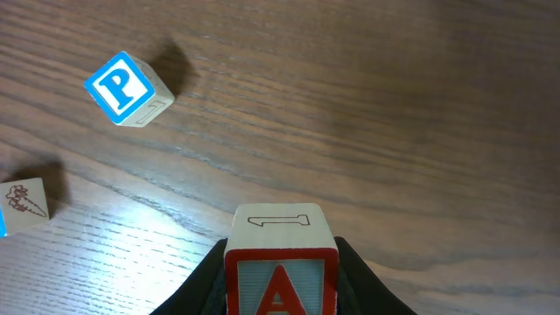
**what is distance of the surface at [118, 297] to the camera
(Unit: mm) Reply in plain English.**
Roughly 189 millimeters from the viewpoint.

**Please tell me the depth of the surface at [539, 63] as seen from the camera. (Unit: mm) Reply in plain English.**
Depth: 176 millimeters.

**Depth estimate for the surface at [171, 192], please. (Unit: mm) Reply in plain English.**
The depth is 184 millimeters.

**How far from the camera would you say the surface at [526, 260] is in mm? Reply in plain English.**
Close to 184 millimeters.

**What's the camera's distance to the surface at [371, 107] in mm? Reply in plain English.**
About 179 millimeters.

**What is the true 3D distance from the surface at [171, 192] to the surface at [118, 297] in mm? Reply in plain English.**
That's roughly 80 millimeters.

**In this image, is the surface at [206, 184] over 300 millimeters away from the camera?**
no

**Is the surface at [75, 99] more than 260 millimeters from where the picture was taken?**
no

